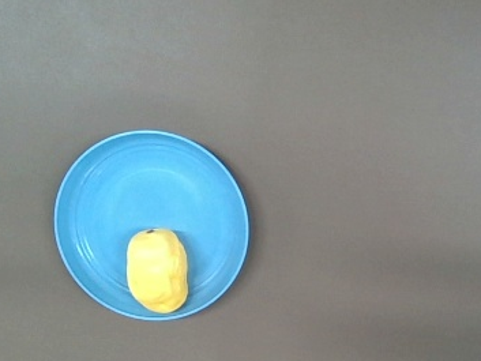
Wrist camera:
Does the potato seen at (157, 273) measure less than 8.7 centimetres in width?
Yes
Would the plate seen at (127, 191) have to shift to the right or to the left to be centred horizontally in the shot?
Right
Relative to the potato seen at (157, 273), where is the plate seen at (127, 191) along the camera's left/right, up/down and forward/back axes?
3.9 centimetres to the left, 8.3 centimetres up and 2.9 centimetres forward
